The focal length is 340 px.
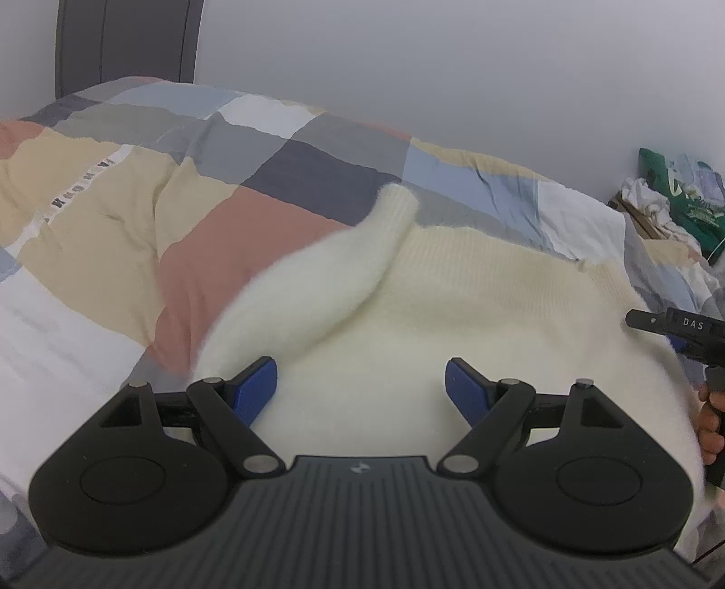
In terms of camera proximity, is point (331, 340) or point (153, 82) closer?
point (331, 340)

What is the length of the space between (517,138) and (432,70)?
0.363m

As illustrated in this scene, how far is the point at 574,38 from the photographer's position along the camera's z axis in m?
0.698

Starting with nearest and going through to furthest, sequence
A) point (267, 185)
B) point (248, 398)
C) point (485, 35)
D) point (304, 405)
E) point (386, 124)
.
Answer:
point (248, 398)
point (304, 405)
point (267, 185)
point (485, 35)
point (386, 124)

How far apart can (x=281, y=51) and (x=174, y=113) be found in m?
0.643

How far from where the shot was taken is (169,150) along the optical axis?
14.44 inches

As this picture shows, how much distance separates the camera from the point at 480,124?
97.4 cm

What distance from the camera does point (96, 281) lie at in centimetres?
20.9

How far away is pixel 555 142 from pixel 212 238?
113.3 cm

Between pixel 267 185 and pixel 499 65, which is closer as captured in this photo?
pixel 267 185

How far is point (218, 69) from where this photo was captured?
3.072 ft

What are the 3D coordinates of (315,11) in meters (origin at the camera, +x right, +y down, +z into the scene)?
(-0.148, -0.845, 0.794)

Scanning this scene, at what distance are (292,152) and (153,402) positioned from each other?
0.434 metres

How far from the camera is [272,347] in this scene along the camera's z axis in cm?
16.7

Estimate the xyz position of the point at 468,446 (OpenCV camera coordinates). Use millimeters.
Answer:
(23, 36, 67)

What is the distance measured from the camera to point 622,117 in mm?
820

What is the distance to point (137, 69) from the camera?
91.4cm

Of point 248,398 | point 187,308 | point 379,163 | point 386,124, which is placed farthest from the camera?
point 386,124

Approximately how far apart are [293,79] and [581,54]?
0.957 metres

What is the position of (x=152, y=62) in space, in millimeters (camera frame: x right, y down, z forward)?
(-808, -849, 903)

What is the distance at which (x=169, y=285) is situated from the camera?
22.4cm

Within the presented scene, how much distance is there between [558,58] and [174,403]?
1.213 metres

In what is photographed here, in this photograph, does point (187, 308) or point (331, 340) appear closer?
point (331, 340)
